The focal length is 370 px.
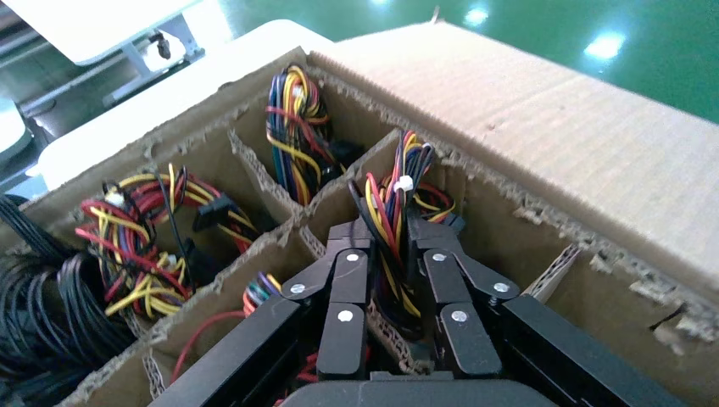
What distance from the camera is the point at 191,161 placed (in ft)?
0.737

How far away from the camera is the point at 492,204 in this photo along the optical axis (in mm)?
174

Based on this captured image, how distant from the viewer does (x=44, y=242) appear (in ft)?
0.578

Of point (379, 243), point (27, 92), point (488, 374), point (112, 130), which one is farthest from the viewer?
point (27, 92)

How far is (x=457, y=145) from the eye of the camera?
0.183 meters

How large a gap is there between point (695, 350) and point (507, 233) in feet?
0.254

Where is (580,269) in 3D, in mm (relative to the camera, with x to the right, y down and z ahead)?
(89, 25, 151)

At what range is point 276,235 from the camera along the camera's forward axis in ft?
0.568

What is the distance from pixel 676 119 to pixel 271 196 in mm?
212

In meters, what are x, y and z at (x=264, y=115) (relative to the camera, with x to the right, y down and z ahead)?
(-0.064, -0.060, 0.241)

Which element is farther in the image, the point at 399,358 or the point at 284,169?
the point at 284,169

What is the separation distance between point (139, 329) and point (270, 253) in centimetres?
6.3

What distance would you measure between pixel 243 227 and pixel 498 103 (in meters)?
0.159

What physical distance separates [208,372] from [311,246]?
9.7cm

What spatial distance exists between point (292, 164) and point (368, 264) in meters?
0.098

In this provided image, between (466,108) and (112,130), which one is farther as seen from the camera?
(112,130)

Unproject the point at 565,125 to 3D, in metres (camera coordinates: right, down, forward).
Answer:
(0.102, -0.041, 0.185)

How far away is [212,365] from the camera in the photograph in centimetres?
7.7

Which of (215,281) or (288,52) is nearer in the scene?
(215,281)

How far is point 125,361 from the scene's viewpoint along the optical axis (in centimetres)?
14.8

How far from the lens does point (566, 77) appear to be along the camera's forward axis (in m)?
0.220

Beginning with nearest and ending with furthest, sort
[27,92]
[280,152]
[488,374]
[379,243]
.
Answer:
[488,374], [379,243], [280,152], [27,92]

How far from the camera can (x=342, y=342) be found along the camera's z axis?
0.082m
